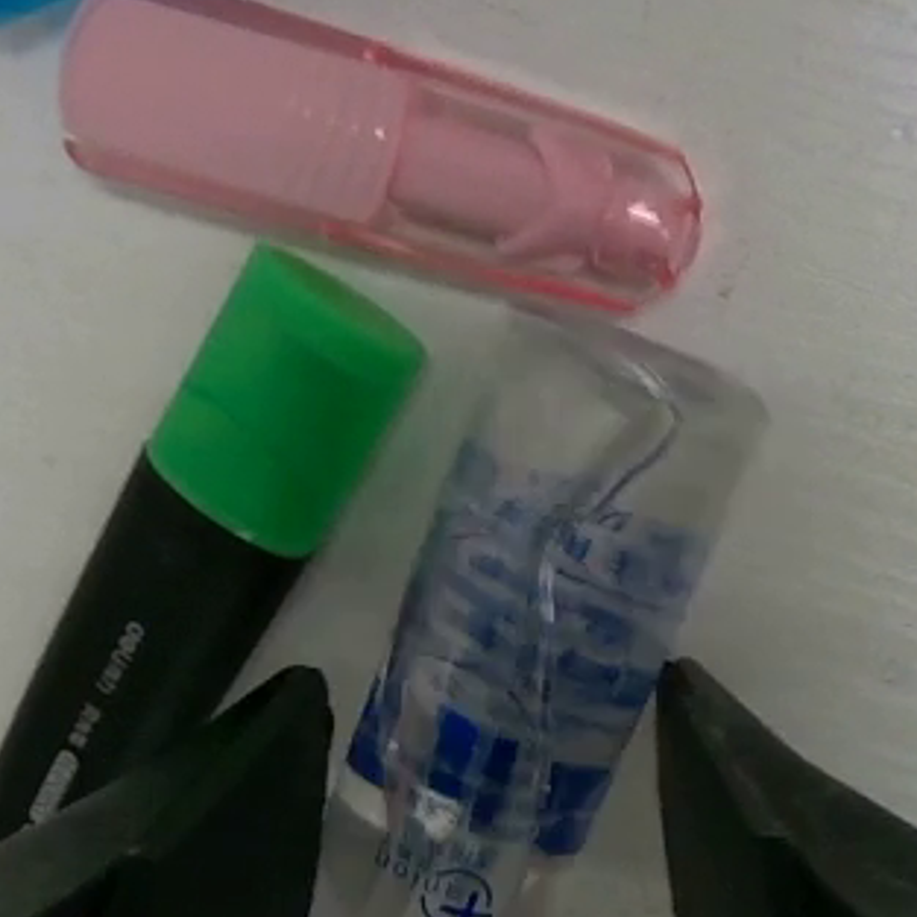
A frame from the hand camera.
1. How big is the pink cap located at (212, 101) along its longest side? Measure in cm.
8.4 centimetres
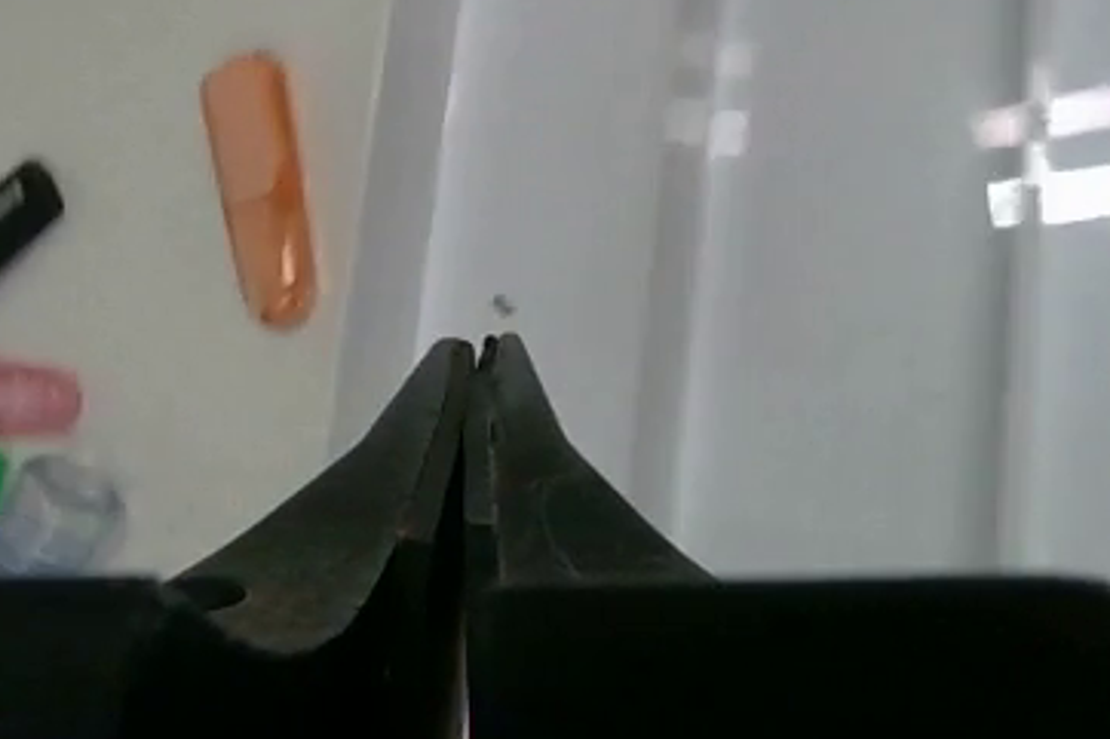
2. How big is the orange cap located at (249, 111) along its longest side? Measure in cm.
8.6 centimetres
